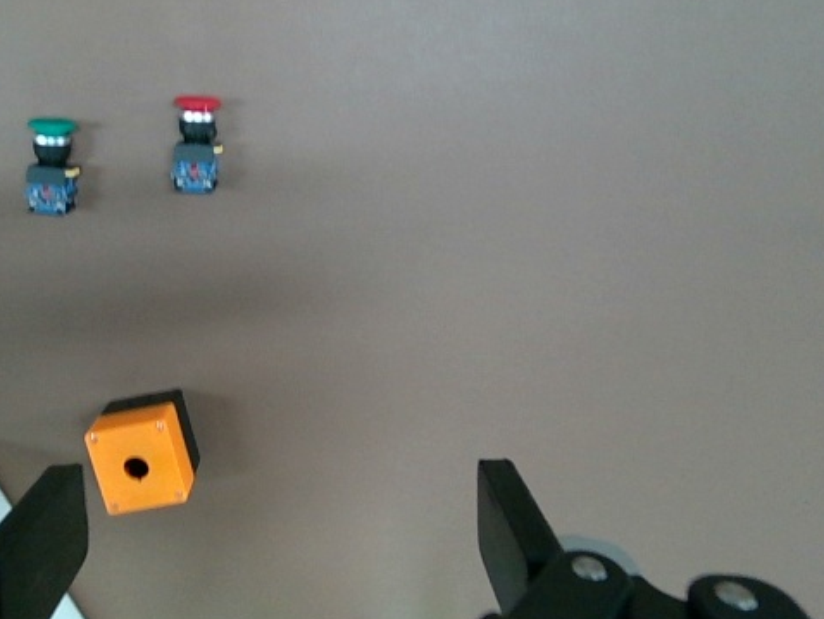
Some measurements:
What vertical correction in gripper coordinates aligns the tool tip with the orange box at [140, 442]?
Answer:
165 millimeters down
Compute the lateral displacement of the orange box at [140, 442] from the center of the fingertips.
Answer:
143 millimeters left
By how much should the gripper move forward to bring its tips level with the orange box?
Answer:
~384 millimeters
